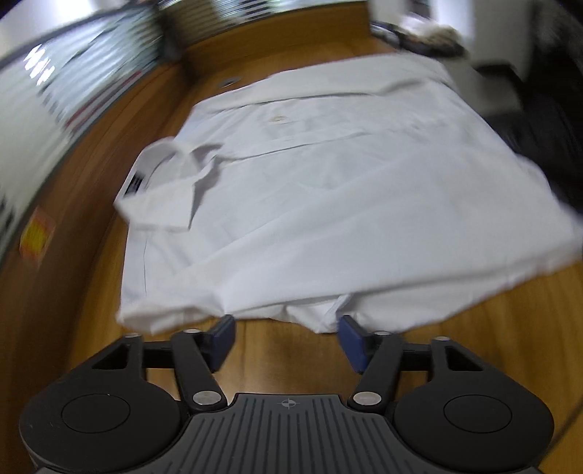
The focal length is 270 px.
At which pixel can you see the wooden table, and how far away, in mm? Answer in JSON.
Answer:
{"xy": [284, 350], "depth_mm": 200}

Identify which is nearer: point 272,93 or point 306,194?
point 306,194

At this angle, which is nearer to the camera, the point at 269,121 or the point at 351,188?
the point at 351,188

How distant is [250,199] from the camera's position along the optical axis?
292 mm

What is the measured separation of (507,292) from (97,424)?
255 mm

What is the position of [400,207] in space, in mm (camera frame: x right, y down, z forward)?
(95, -38, 221)

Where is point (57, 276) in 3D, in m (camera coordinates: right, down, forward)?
(-0.300, 0.032, 0.257)

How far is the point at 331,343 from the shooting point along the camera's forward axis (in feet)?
0.632

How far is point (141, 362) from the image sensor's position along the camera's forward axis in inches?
2.74

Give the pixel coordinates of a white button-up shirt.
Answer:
(310, 190)

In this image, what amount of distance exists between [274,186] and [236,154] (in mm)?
98

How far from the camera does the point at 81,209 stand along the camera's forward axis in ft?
1.019

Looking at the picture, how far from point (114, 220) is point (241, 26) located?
0.644 metres

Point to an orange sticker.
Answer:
(36, 233)

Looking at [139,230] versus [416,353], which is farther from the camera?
[139,230]

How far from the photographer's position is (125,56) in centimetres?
41.1

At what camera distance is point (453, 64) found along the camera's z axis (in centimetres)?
62.2

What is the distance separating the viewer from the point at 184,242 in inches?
10.99

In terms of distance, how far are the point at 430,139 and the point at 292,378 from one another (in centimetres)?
30.5

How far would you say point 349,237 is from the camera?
0.216 metres
